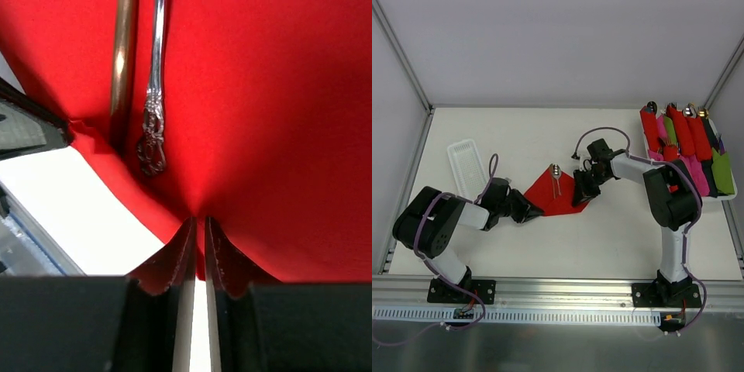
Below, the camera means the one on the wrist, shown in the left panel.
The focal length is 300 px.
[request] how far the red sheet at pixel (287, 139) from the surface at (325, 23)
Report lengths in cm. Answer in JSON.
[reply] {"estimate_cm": 3.6}
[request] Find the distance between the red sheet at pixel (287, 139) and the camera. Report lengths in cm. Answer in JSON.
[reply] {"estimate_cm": 10.3}
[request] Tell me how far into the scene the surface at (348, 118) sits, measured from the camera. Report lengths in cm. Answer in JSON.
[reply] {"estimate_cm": 8.8}
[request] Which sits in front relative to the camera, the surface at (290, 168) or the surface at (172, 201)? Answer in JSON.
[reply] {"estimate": "surface at (290, 168)"}
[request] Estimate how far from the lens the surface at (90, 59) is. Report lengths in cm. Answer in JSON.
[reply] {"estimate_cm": 15.1}
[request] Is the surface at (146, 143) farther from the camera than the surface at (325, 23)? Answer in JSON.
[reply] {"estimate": true}
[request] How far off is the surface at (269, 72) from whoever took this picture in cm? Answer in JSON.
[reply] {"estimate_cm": 9.6}
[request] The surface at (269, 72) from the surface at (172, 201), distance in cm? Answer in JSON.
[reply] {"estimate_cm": 8.6}
